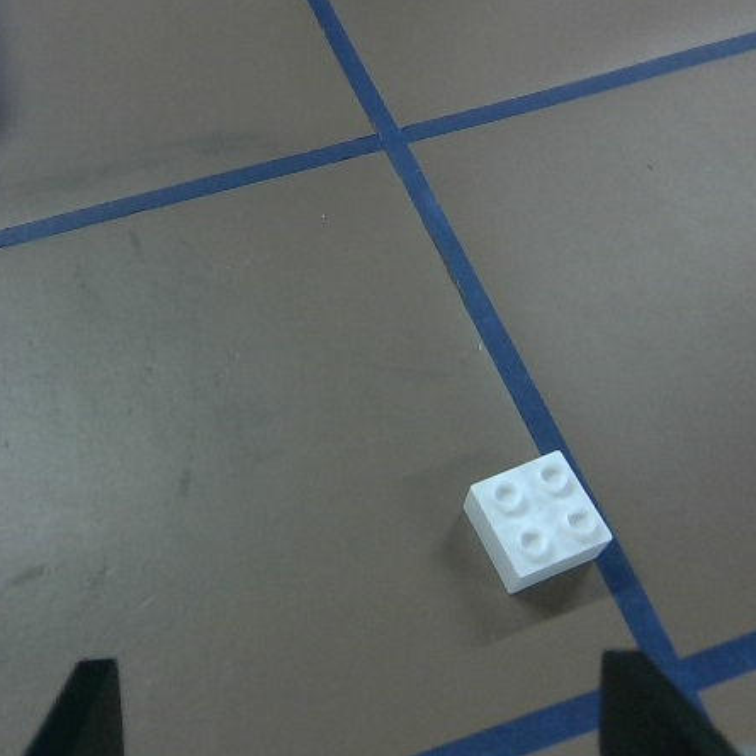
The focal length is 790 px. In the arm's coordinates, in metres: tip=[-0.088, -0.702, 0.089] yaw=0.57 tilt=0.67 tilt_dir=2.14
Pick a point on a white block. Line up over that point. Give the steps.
White block: pixel (537, 522)
Going straight down, the gripper lands at: (343, 739)
Offset right in the image ≈ 0.061 m
Offset up in the image ≈ 0.056 m
Image right, in the arm's axes = (cos(yaw), sin(yaw)) = (cos(0.57), sin(0.57)) = (0.842, 0.540)
Image up, in the arm's axes = (-sin(yaw), cos(yaw)) = (-0.540, 0.842)
Move = offset right × image right + offset up × image up = 0.061 × (0.842, 0.540) + 0.056 × (-0.540, 0.842) = (0.021, 0.080) m
Target = tip + move = (-0.088, -0.702) + (0.021, 0.080) = (-0.067, -0.622) m
Distance to move = √(0.021² + 0.080²) = 0.083 m
Already lined up (within 0.02 m)? 0.083 ≥ 0.02, so no
